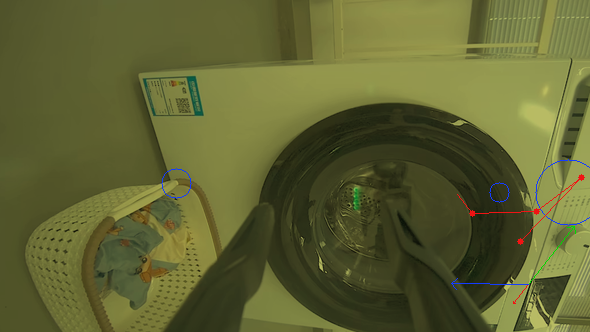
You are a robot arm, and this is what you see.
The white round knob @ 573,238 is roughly 0.05 m across.
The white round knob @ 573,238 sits 0.45 m from the camera.
